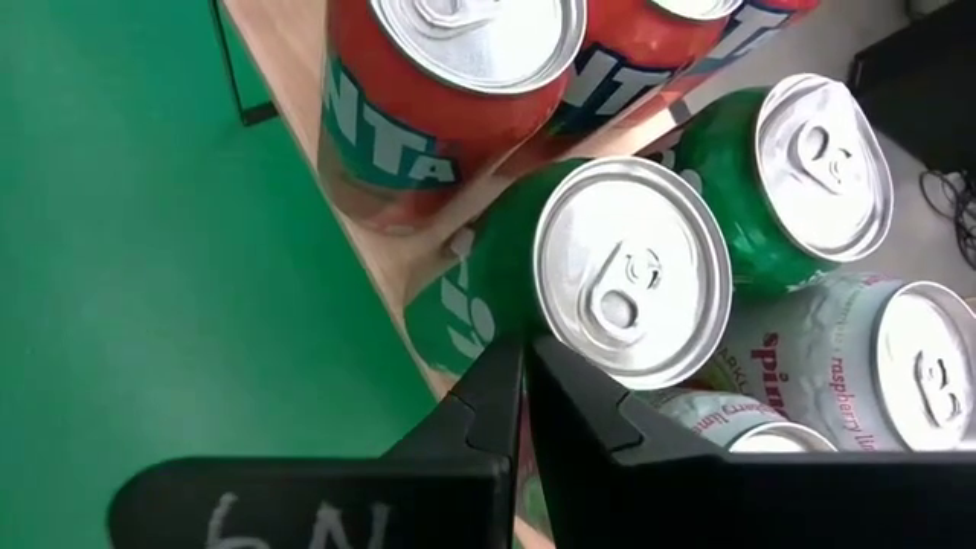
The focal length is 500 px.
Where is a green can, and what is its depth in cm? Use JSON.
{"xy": [778, 150], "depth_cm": 13.4}
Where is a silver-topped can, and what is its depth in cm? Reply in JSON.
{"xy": [723, 417], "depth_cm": 12.7}
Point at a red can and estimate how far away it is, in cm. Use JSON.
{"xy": [748, 35], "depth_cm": 17.9}
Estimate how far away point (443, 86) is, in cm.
10.7
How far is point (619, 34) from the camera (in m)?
0.136
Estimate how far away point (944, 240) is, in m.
1.915
